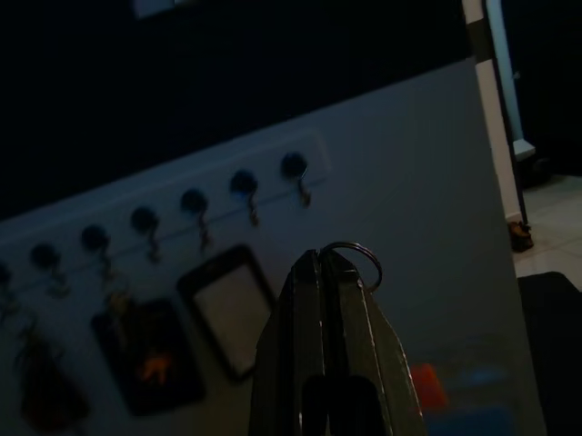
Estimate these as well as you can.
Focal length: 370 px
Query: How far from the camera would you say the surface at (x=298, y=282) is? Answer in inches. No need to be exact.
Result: 3 in
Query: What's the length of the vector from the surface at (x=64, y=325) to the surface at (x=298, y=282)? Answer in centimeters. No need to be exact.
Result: 20 cm
